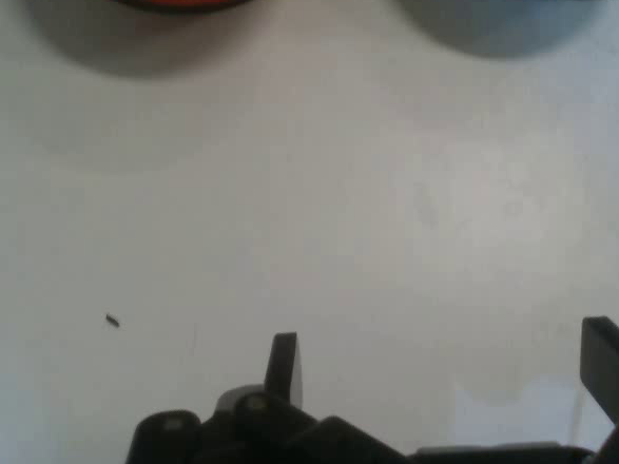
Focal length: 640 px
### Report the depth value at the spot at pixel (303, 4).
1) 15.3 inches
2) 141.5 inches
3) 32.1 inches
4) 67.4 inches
1) 15.3 inches

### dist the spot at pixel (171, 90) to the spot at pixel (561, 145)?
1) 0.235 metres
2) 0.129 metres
1) 0.235 metres

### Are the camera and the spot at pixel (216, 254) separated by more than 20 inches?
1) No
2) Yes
1) No

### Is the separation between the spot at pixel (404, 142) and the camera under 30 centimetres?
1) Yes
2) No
2) No

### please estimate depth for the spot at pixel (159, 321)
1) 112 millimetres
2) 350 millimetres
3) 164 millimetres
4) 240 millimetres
2) 350 millimetres

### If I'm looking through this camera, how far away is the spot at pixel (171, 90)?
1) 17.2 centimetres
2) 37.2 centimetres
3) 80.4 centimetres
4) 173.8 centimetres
2) 37.2 centimetres

